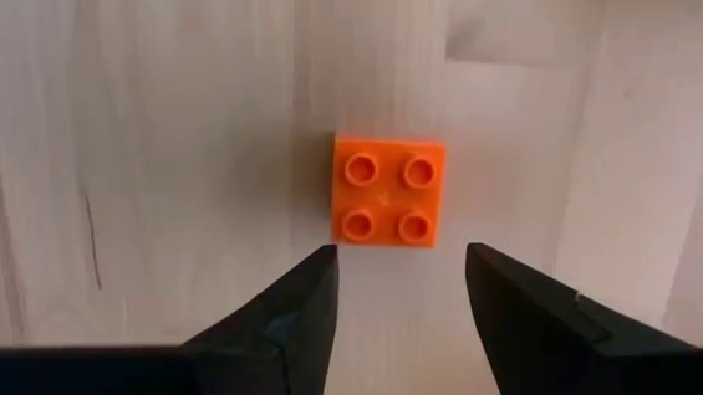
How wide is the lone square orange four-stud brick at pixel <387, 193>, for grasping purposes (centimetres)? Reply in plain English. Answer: The physical width of the lone square orange four-stud brick at pixel <387, 193> comes out to 3.1 cm.
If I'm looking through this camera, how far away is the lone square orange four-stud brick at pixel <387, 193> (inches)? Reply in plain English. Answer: The lone square orange four-stud brick at pixel <387, 193> appears at a camera distance of 4.5 in.
